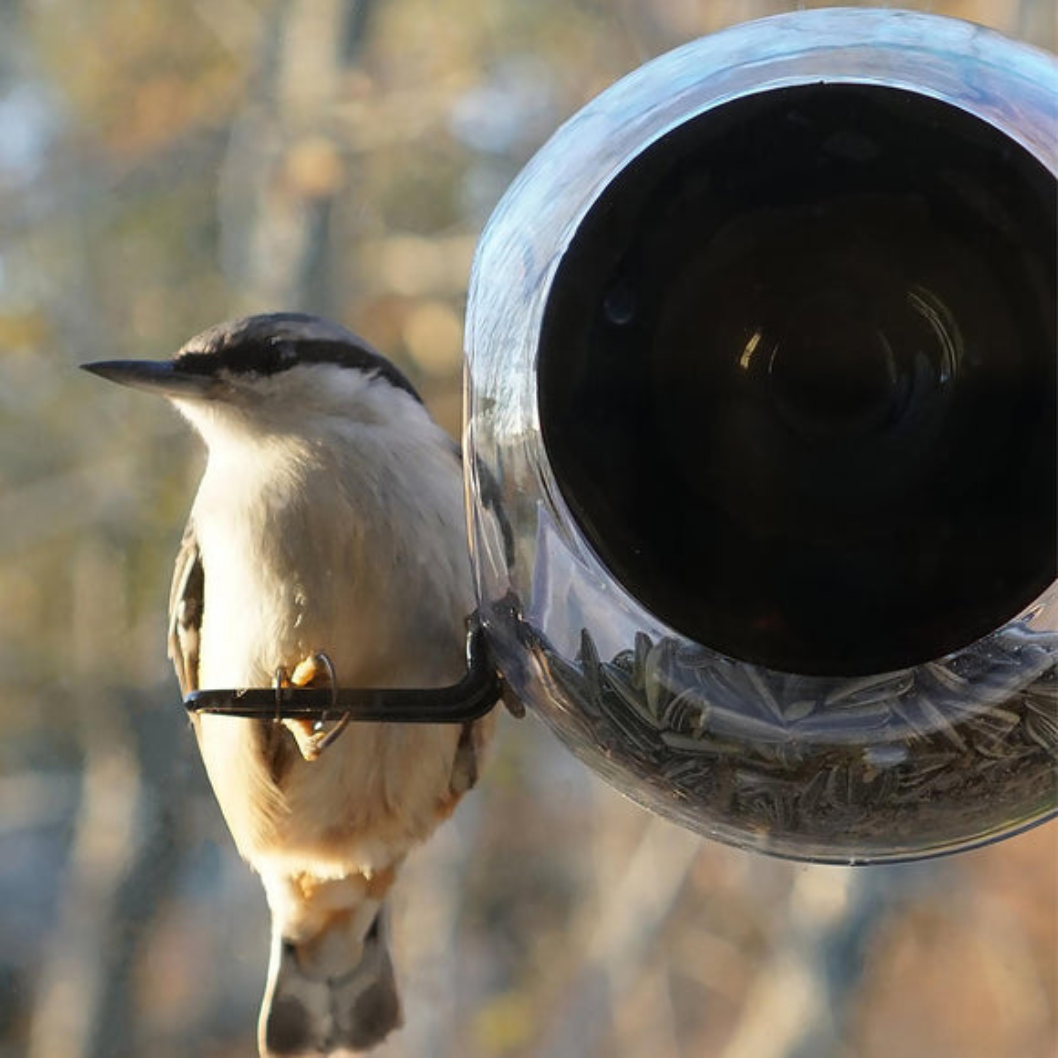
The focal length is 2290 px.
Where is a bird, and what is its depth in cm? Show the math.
Position in the image: (320, 613)
Edge pixels: (292, 312), (347, 1051)
Size in the image = √((347 - 292)² + (1051 - 312)²) = 741 px
Physical size ≈ 11.2 cm
Depth = focal length · physical size / size in the image = 2290 · 11.2 / 741 = 34.6 cm
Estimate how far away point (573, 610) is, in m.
0.298
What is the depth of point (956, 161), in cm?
27.4
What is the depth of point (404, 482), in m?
0.342
